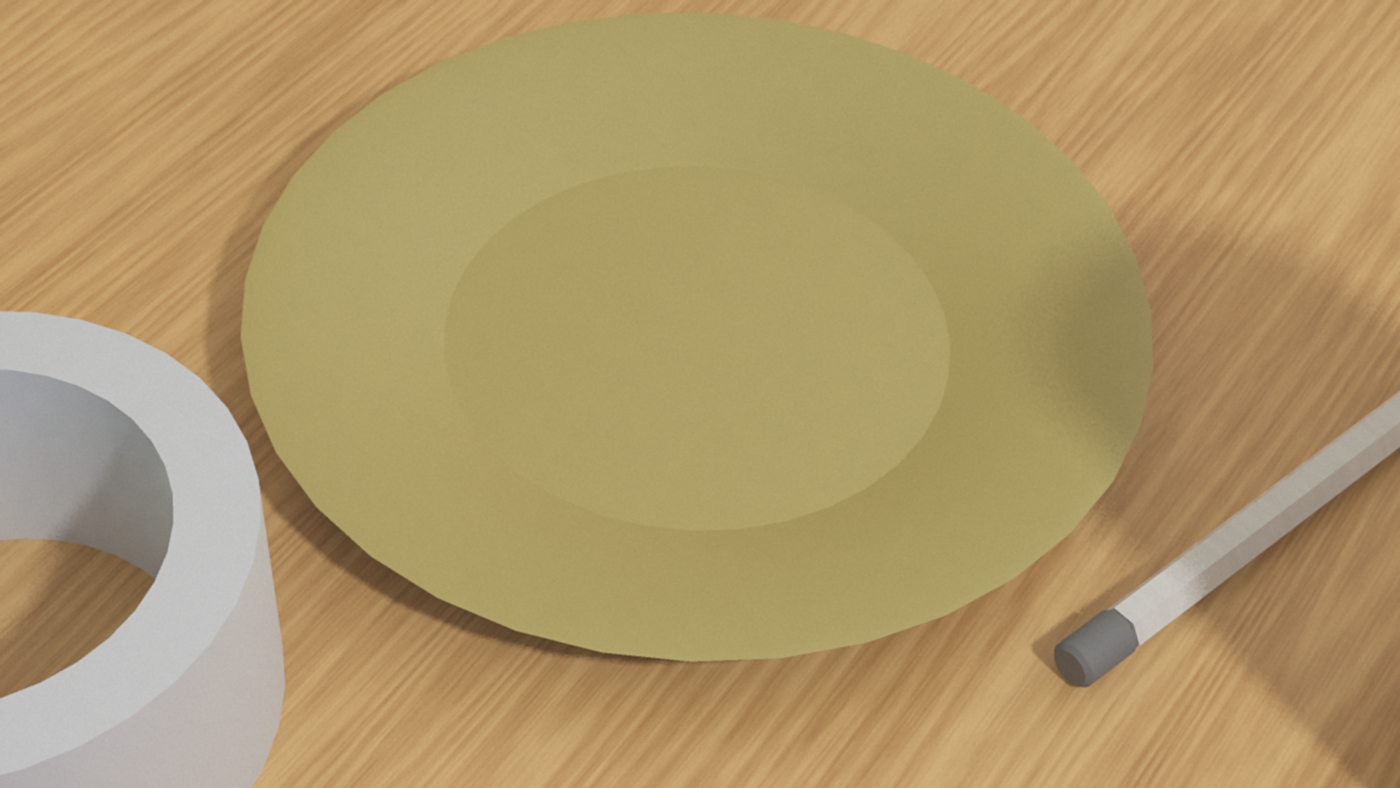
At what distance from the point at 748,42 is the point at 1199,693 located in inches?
7.53

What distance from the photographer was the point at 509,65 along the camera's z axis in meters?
0.563

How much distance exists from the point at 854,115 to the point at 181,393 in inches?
7.20

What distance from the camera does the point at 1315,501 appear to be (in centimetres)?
49.3

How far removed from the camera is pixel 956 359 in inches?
20.42

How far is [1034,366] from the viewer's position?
510 millimetres

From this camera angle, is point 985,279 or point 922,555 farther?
point 985,279

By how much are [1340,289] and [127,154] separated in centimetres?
27.2

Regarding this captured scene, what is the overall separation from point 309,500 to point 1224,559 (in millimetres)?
180

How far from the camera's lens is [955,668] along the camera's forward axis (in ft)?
1.541

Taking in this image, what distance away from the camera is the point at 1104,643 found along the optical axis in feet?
1.520

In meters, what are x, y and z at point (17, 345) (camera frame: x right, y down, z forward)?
(-0.124, -0.009, 0.452)

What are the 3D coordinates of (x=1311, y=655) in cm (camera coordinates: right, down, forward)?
(11.7, 5.0, 47.5)

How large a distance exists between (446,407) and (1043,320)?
4.93 inches

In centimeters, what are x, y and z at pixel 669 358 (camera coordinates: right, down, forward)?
(-0.6, -0.7, 51.7)

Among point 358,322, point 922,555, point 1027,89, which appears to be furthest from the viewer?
point 1027,89

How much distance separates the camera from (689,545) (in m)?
0.479

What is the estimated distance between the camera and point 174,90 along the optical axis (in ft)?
1.888

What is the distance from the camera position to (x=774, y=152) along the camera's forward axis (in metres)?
0.558

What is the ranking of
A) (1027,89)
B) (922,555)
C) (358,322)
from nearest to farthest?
(922,555), (358,322), (1027,89)

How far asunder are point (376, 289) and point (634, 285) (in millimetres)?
55
